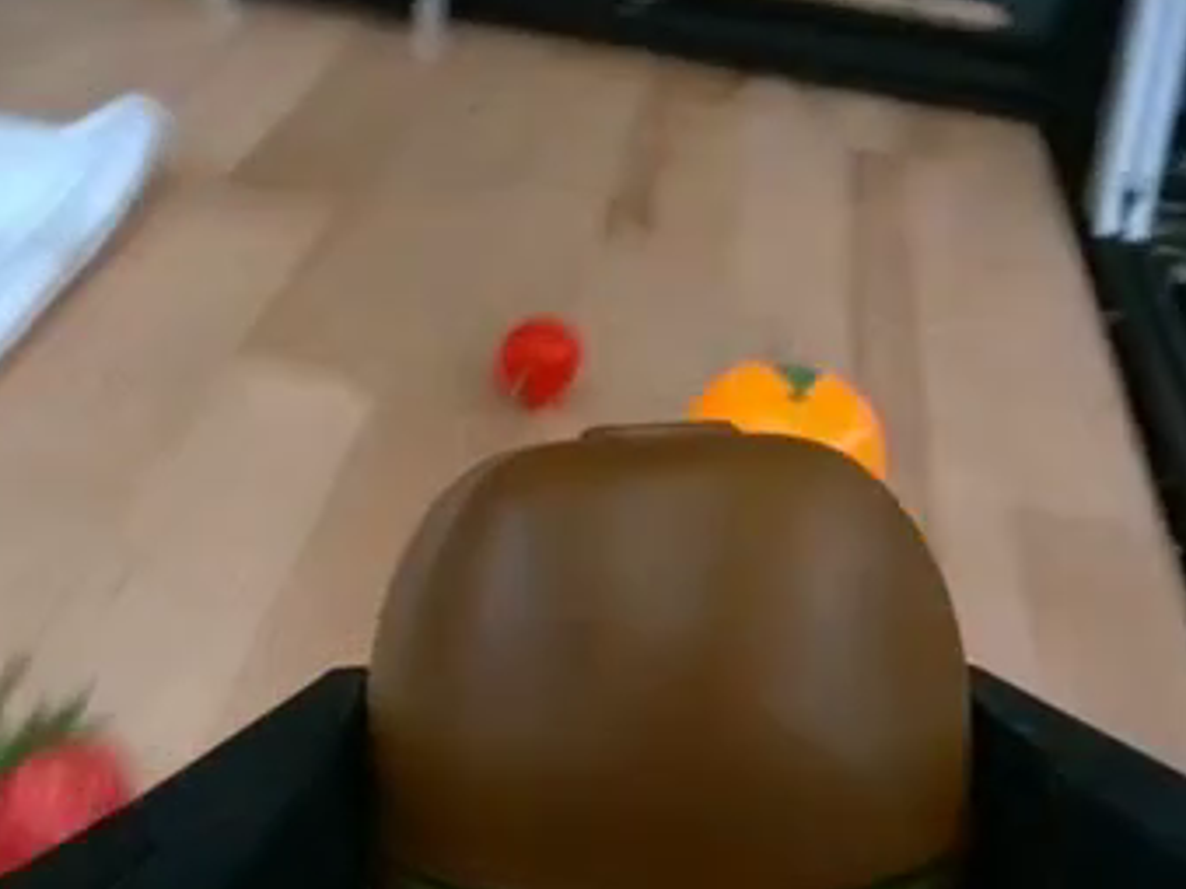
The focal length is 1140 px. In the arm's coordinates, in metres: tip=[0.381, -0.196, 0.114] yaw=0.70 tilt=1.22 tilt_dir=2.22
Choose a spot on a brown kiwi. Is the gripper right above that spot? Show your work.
Brown kiwi: pixel (673, 771)
Going straight down, the gripper lands at: (650, 731)
Offset right in the image ≈ -0.004 m
Offset up in the image ≈ -0.022 m
Image right, in the arm's axes = (cos(yaw), sin(yaw)) = (cos(0.70), sin(0.70)) = (0.765, 0.644)
Image up, in the arm's axes = (-sin(yaw), cos(yaw)) = (-0.644, 0.765)
Move = offset right * image right + offset up * image up = -0.004 * (0.765, 0.644) + (-0.022) * (-0.644, 0.765) = (0.011, -0.019) m
Target = tip + move = (0.381, -0.196) + (0.011, -0.019) = (0.392, -0.215) m
Distance to move = sqrt(0.011^2 + (-0.019)^2) = 0.022 m
Lined up (within 0.02 m)? 0.022 >= 0.02, so no
